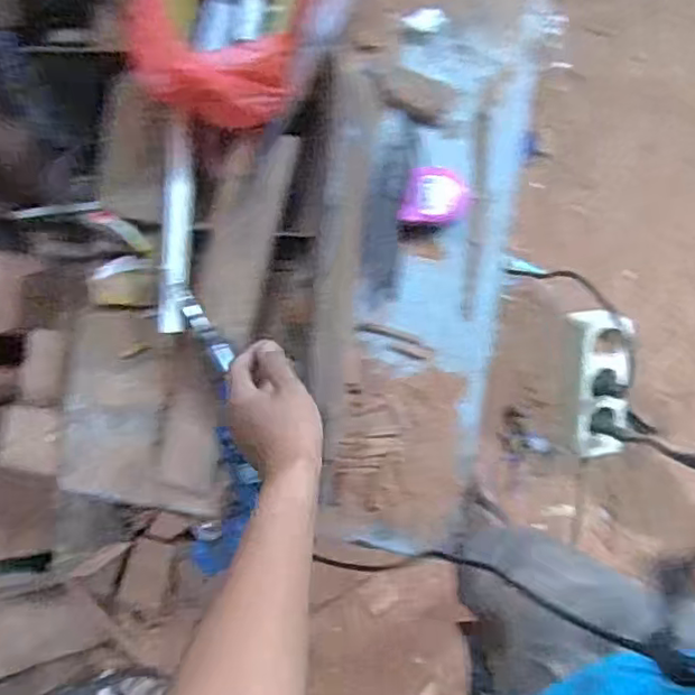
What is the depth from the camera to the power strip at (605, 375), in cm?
74.1
